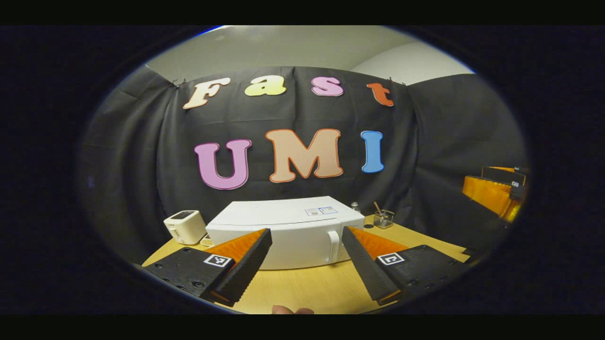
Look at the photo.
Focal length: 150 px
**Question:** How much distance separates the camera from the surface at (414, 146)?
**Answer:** 61.9 centimeters.

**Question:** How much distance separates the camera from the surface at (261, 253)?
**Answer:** 10.1 centimeters.

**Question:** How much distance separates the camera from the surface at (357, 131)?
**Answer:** 56.0 centimeters.

